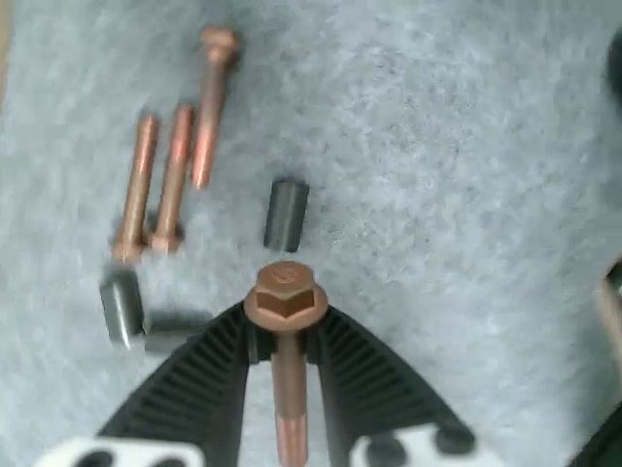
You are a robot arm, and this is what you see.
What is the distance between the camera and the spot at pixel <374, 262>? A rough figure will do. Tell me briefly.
Roughly 23 cm.
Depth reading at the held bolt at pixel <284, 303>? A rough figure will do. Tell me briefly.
About 11 cm from the camera.
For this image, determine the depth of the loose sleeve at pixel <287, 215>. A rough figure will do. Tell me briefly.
Depth: 21 cm.
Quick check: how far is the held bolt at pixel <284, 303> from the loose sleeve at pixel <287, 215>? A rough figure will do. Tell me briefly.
Approximately 11 cm.
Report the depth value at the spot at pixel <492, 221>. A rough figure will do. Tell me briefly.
Estimated at 22 cm.
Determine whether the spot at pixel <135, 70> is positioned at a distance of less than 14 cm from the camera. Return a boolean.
False
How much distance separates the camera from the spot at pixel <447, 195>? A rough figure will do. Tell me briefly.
Estimated at 22 cm.
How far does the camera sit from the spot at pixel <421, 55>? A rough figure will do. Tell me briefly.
Depth: 20 cm.
